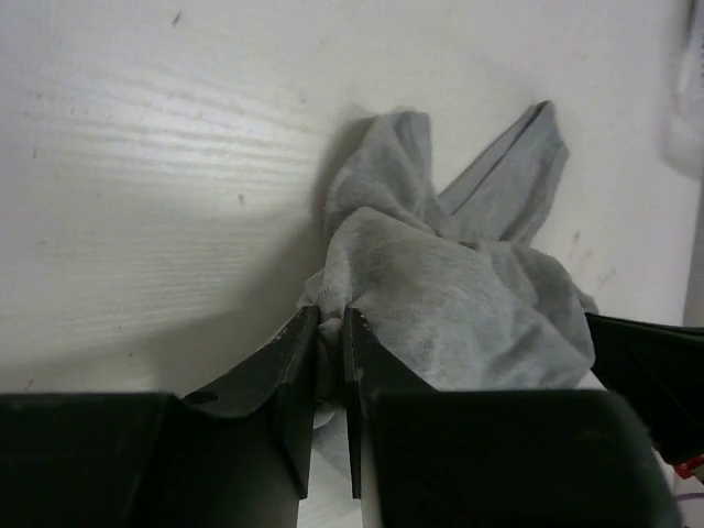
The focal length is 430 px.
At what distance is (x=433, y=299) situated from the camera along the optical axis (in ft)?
0.525

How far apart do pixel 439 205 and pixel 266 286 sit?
0.353ft

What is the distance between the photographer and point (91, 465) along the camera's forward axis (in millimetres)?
30

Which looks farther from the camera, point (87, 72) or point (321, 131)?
point (321, 131)

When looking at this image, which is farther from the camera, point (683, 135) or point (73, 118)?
point (683, 135)

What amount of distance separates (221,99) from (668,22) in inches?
19.54

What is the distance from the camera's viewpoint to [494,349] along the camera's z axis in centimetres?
18.3

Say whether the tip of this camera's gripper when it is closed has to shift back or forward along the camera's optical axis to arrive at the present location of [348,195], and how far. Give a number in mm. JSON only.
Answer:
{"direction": "forward", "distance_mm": 41}

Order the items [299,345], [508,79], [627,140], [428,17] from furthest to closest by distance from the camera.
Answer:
[627,140] > [508,79] > [428,17] > [299,345]

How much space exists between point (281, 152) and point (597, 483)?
0.166 m

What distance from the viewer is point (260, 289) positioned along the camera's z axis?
0.178 m

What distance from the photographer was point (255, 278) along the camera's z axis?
0.579 ft

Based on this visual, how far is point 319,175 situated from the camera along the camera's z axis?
19.0 centimetres

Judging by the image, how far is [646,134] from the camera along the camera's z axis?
432mm

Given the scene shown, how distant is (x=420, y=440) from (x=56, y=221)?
0.140 meters

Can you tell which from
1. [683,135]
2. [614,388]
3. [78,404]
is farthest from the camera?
[683,135]

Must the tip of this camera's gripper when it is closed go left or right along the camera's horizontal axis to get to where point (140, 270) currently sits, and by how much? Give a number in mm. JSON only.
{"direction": "left", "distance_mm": 66}

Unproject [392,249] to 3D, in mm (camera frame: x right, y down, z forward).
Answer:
(19, -8, 174)

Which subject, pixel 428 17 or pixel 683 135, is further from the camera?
pixel 683 135

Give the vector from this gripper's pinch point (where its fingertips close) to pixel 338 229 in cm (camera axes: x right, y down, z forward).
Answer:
(0.2, -3.4, 3.3)

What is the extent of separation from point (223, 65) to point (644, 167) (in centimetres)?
45.5

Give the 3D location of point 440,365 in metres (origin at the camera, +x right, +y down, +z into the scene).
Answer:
(0.036, 0.035, 0.158)

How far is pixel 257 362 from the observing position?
0.309ft

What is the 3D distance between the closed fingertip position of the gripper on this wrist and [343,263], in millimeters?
27

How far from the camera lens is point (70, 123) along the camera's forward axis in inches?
5.14

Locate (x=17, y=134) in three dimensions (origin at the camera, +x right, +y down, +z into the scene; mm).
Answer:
(-95, -39, 123)

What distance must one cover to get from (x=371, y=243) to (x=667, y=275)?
1.765ft
